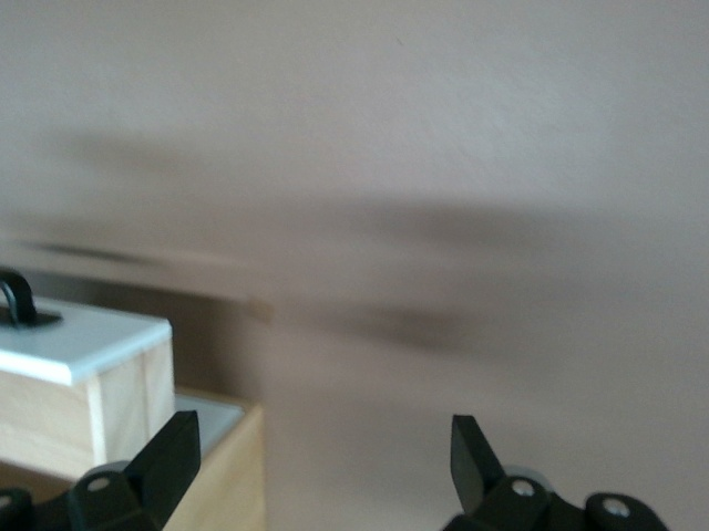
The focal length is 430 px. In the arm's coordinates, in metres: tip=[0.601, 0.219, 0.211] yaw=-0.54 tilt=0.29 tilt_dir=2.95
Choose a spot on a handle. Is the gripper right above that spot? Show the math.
Handle: pixel (16, 288)
Spot straight below the gripper: (409, 286)
Error right in the picture ≈ -0.249 m
Error up in the picture ≈ 0.021 m
Picture right, in the arm's axes = (cos(yaw), sin(yaw)) = (cos(-0.54), sin(-0.54)) = (0.858, -0.514)
Picture up, in the arm's axes = (-sin(yaw), cos(yaw)) = (0.514, 0.858)
Move = error right × picture right + error up × picture up = -0.249 × (0.858, -0.514) + 0.021 × (0.514, 0.858) = (-0.203, 0.146) m
New position = tip + move = (0.601, 0.219) + (-0.203, 0.146) = (0.398, 0.365) m
Distance to move = √((-0.203)² + 0.146²) = 0.250 m
Lined up (within 0.02 m)? 0.250 ≥ 0.02, so no
